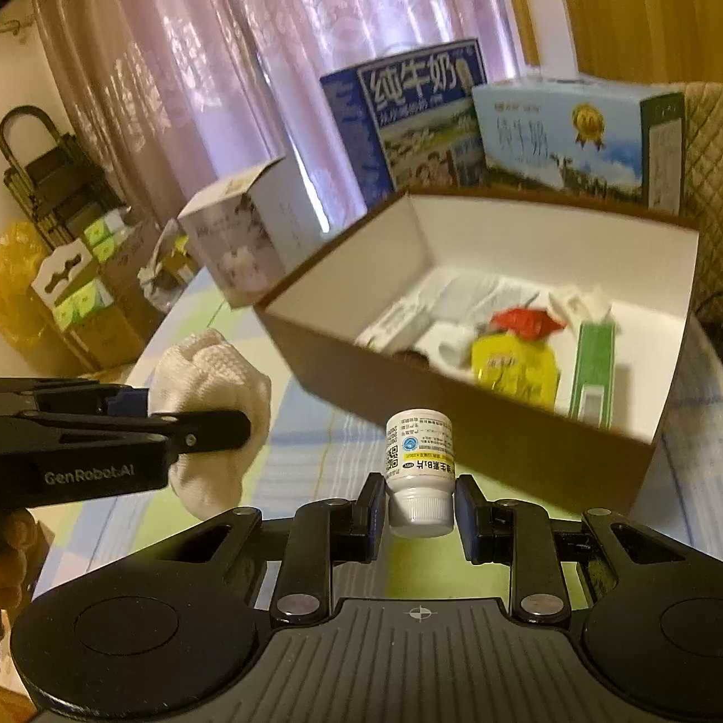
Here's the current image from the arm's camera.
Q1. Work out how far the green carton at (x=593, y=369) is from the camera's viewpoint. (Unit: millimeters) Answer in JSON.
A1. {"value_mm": 288}

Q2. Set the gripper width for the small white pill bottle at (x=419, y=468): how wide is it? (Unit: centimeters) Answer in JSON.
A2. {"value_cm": 2.4}

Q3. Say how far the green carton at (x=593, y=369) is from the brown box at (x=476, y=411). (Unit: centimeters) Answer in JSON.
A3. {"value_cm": 10.7}

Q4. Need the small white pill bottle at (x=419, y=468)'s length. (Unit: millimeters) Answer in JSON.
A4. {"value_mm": 45}

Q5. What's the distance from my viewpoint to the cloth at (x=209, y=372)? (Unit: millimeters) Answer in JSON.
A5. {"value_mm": 176}

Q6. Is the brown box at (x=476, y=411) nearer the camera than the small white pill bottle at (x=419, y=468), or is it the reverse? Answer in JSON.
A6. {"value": "small white pill bottle"}

